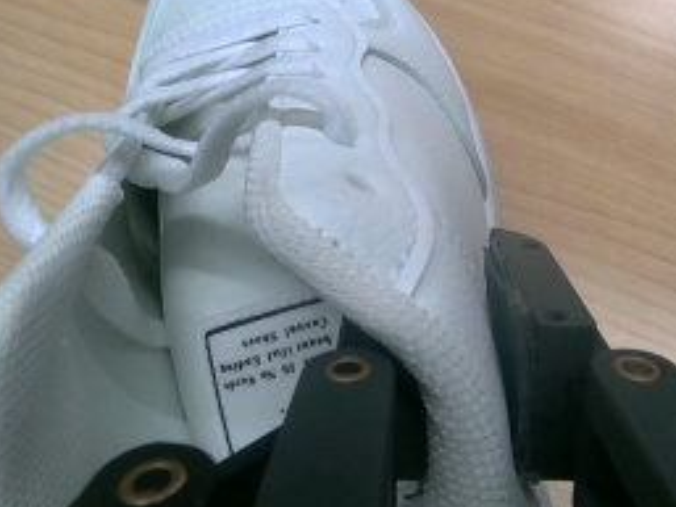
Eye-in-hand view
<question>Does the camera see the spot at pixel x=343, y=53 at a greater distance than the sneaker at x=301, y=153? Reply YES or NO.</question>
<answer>YES</answer>
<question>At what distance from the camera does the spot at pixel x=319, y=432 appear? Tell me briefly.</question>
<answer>Roughly 61 mm from the viewpoint.</answer>
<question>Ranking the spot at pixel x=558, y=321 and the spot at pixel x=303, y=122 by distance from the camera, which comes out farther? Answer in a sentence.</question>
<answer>The spot at pixel x=303, y=122 is deeper.</answer>
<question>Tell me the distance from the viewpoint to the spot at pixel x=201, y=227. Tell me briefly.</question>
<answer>Depth: 116 mm.</answer>
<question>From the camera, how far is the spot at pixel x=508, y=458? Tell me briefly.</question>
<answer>Estimated at 76 mm.</answer>
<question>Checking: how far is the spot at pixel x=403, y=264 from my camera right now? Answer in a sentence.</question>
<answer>I'd estimate 78 mm.</answer>
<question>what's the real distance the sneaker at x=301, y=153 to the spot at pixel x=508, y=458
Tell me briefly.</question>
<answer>~53 mm</answer>
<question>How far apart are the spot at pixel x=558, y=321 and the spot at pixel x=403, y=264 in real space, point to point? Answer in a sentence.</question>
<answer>I get 22 mm.</answer>
